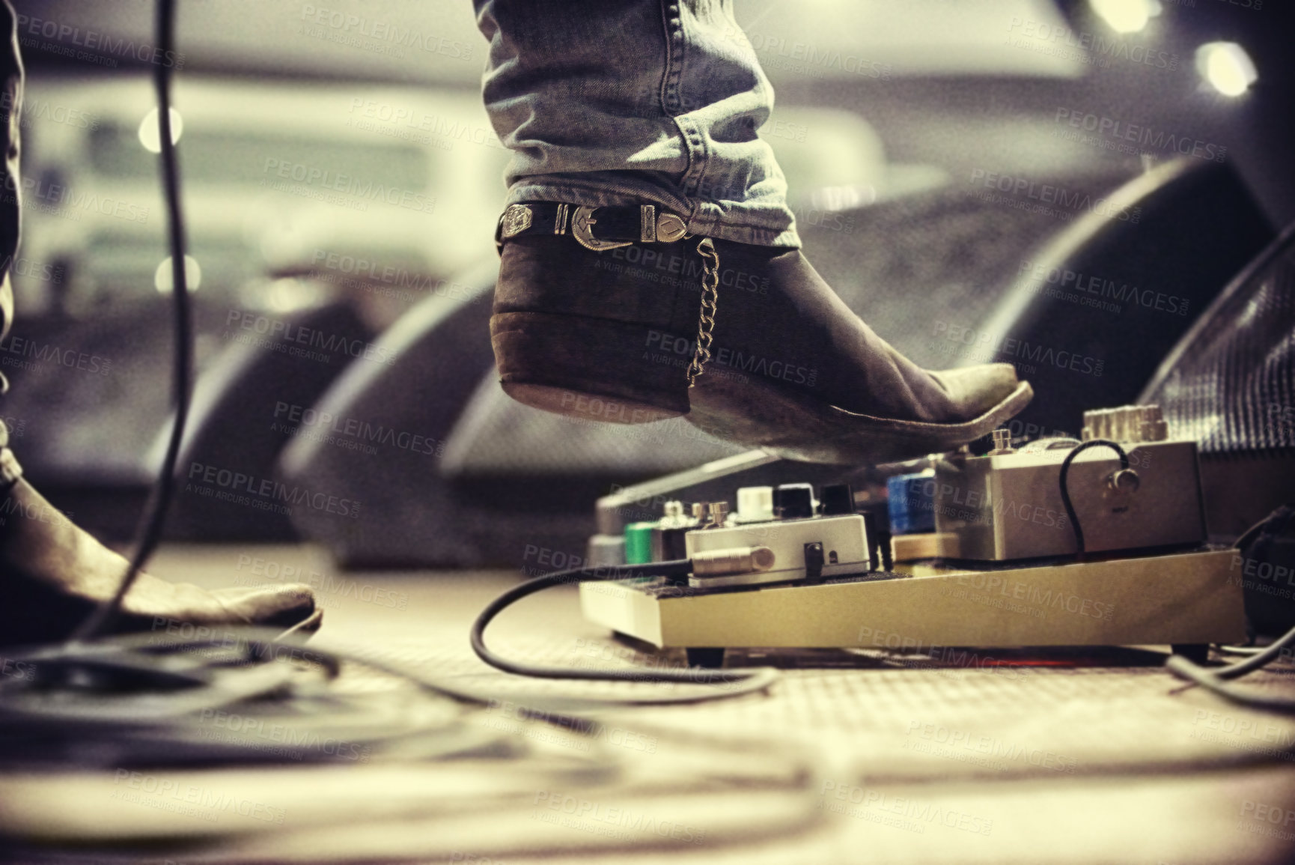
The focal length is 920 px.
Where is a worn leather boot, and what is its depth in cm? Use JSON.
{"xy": [716, 332], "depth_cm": 51.3}
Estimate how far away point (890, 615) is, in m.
0.519
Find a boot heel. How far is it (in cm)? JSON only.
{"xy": [590, 367], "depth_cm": 48.5}
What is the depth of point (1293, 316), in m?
0.640
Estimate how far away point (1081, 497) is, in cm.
52.6
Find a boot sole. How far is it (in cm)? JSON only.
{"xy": [712, 406], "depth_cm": 52.7}
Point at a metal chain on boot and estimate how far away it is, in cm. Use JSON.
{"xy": [706, 308], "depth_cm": 50.3}
